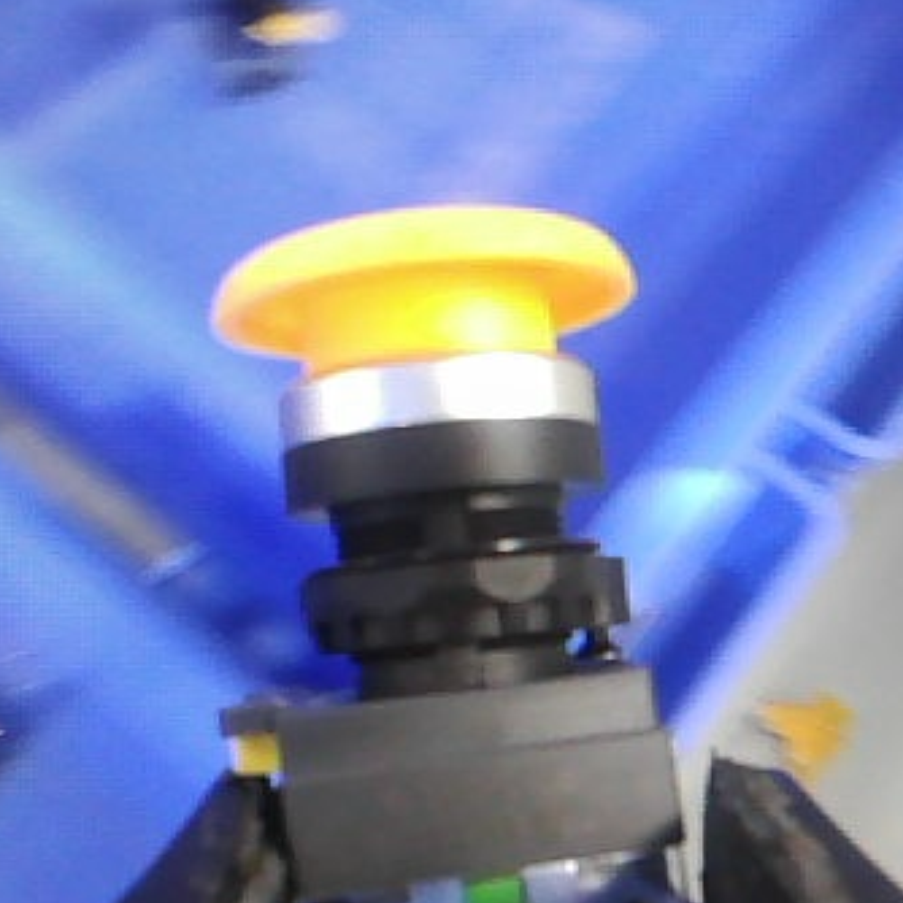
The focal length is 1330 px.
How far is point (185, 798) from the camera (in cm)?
38.5
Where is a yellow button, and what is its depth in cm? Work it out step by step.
Position in the image: (417, 282)
Edges: (216, 307), (627, 264)
Apparent span = √((627 - 216)² + (307 - 264)²) = 413 px
Actual span ≈ 3.8 cm
Distance = focal length × actual span / apparent span = 1330 × 3.8 / 413 = 12.2 cm
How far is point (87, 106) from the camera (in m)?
0.485
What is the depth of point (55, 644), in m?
0.262
